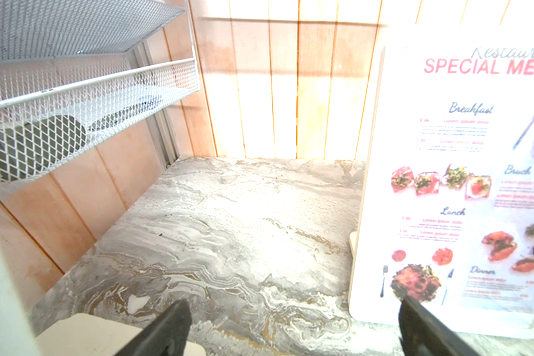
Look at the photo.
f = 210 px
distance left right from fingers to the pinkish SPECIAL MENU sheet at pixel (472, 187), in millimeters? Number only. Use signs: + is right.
+127

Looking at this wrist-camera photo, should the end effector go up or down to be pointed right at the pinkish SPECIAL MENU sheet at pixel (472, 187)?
up

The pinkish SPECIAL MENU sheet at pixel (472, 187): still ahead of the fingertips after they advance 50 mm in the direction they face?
Yes

